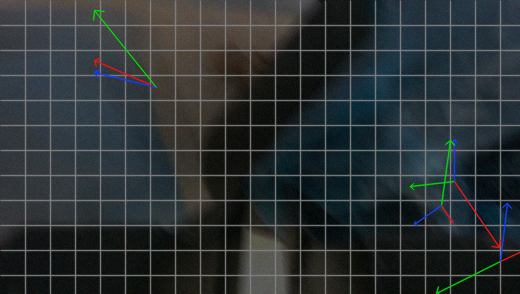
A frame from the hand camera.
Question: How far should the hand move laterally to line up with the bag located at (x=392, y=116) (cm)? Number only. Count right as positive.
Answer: +5

